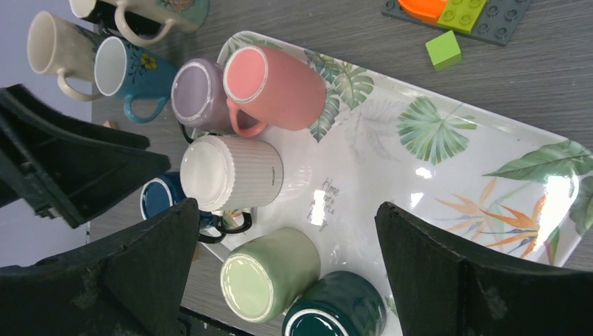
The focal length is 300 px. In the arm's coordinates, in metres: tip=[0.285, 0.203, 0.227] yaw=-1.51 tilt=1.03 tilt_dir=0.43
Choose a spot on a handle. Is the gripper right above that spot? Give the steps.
Handle: pixel (249, 132)
Going straight down, the gripper lands at: (388, 196)
Offset right in the picture ≈ -0.143 m
Offset up in the picture ≈ 0.073 m
Picture right, in the arm's axes = (cos(yaw), sin(yaw)) = (cos(-1.51), sin(-1.51)) = (0.061, -0.998)
Picture up, in the arm's axes = (-sin(yaw), cos(yaw)) = (0.998, 0.061)
Move = offset right × picture right + offset up × picture up = -0.143 × (0.061, -0.998) + 0.073 × (0.998, 0.061) = (0.064, 0.147) m
Goal = tip + move = (0.285, 0.203) + (0.064, 0.147) = (0.349, 0.350) m
Distance to move = √(0.064² + 0.147²) = 0.160 m
Lined up (within 0.02 m)? 0.160 ≥ 0.02, so no
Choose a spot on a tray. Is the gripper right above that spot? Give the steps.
Tray: pixel (487, 175)
Going straight down, the gripper lands at: (388, 196)
Offset right in the picture ≈ 0.091 m
Offset up in the picture ≈ 0.020 m
Picture right, in the arm's axes = (cos(yaw), sin(yaw)) = (cos(-1.51), sin(-1.51)) = (0.061, -0.998)
Picture up, in the arm's axes = (-sin(yaw), cos(yaw)) = (0.998, 0.061)
Move = offset right × picture right + offset up × picture up = 0.091 × (0.061, -0.998) + 0.020 × (0.998, 0.061) = (0.026, -0.090) m
Goal = tip + move = (0.285, 0.203) + (0.026, -0.090) = (0.311, 0.113) m
Distance to move = √(0.026² + (-0.090)²) = 0.094 m
Lined up (within 0.02 m)? 0.094 ≥ 0.02, so no
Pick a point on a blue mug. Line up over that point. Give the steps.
Blue mug: pixel (134, 75)
Going straight down, the gripper lands at: (388, 196)
Offset right in the picture ≈ -0.319 m
Offset up in the picture ≈ 0.165 m
Picture right, in the arm's axes = (cos(yaw), sin(yaw)) = (cos(-1.51), sin(-1.51)) = (0.061, -0.998)
Picture up, in the arm's axes = (-sin(yaw), cos(yaw)) = (0.998, 0.061)
Move = offset right × picture right + offset up × picture up = -0.319 × (0.061, -0.998) + 0.165 × (0.998, 0.061) = (0.145, 0.328) m
Goal = tip + move = (0.285, 0.203) + (0.145, 0.328) = (0.430, 0.531) m
Distance to move = √(0.145² + 0.328²) = 0.359 m
Already lined up (within 0.02 m)? 0.359 ≥ 0.02, so no
